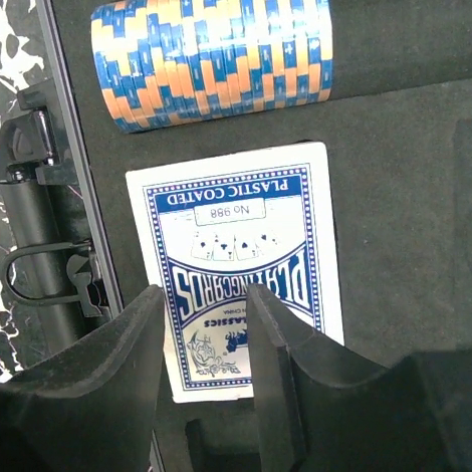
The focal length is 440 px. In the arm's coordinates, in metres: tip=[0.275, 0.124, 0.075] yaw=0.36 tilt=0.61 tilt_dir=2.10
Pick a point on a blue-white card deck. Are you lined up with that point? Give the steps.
Blue-white card deck: at (232, 211)
Spot straight below the gripper: (205, 288)
Gap right in the image: about 0.009 m
Gap up in the image: about 0.027 m
Image right, in the arm's axes = (cos(yaw), sin(yaw)) = (cos(0.36), sin(0.36)) = (0.936, 0.352)
Image up, in the arm's axes = (-sin(yaw), cos(yaw)) = (-0.352, 0.936)
Move = gap right * image right + gap up * image up = 0.009 * (0.936, 0.352) + 0.027 * (-0.352, 0.936) = (-0.001, 0.028) m
Target = tip + move = (0.275, 0.124) + (-0.001, 0.028) = (0.274, 0.152) m
Length of the move = sqrt((-0.001)^2 + 0.028^2) = 0.028 m
Lined up (within 0.02 m)? 0.028 >= 0.02, so no
